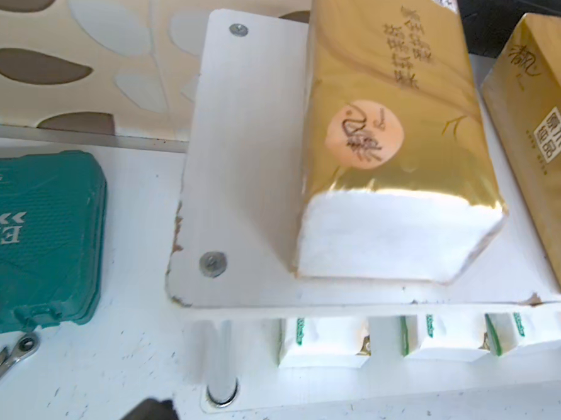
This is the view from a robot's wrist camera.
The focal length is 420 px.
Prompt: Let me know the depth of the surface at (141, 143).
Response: 67.3 cm

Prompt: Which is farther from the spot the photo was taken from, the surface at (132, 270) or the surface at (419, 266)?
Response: the surface at (132, 270)

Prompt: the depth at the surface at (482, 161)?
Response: 15.7 cm

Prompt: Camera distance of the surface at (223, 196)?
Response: 22.8 cm

